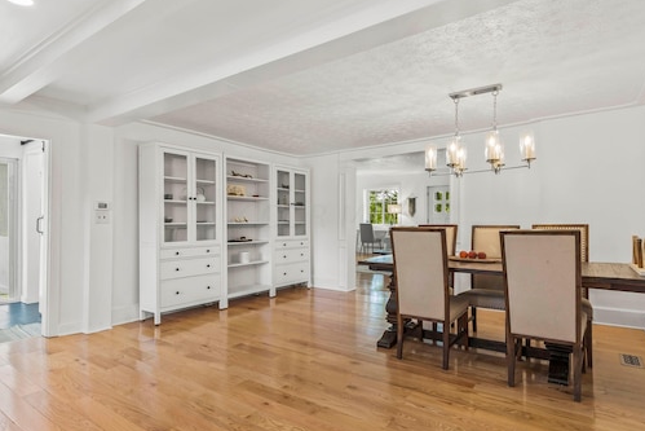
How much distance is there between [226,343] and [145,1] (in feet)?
9.27

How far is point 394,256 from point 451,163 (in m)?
0.97

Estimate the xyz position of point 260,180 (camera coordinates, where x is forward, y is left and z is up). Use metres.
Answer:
(5.90, 0.94, 0.52)

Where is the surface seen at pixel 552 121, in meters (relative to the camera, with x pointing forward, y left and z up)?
(4.50, -2.62, 1.08)

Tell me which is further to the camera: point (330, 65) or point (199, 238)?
point (199, 238)

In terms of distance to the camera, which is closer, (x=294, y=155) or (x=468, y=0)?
(x=468, y=0)

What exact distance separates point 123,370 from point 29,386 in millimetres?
584

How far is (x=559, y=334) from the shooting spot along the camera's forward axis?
261 cm

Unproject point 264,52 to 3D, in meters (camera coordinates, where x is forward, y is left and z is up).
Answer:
(2.49, 0.37, 1.03)

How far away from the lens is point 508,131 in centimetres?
485

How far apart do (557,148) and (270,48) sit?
11.9 feet

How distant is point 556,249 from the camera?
8.33 ft

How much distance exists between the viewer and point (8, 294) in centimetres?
536

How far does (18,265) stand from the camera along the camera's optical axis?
211 inches

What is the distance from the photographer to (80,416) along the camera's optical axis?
90.4 inches

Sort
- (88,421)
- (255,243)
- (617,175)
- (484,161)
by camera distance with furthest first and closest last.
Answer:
(255,243) → (484,161) → (617,175) → (88,421)

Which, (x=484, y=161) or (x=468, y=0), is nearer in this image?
(x=468, y=0)

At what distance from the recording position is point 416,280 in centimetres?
321

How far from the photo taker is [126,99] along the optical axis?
3603mm

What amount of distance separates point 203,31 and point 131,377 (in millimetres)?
2449

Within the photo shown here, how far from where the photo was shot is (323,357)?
327 centimetres

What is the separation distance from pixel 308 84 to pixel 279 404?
8.06 ft

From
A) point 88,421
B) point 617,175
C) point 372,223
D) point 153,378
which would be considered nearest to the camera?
point 88,421
